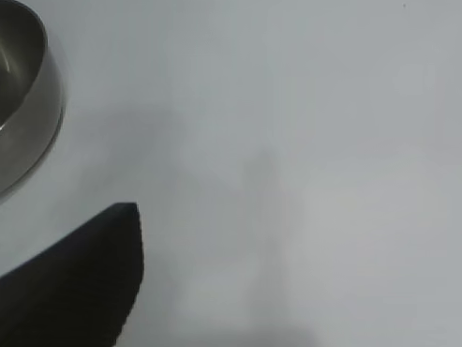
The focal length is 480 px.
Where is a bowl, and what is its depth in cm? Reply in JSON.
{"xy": [33, 89], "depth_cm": 34.9}
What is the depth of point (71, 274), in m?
0.089
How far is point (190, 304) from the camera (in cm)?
32.7
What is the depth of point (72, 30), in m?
0.511
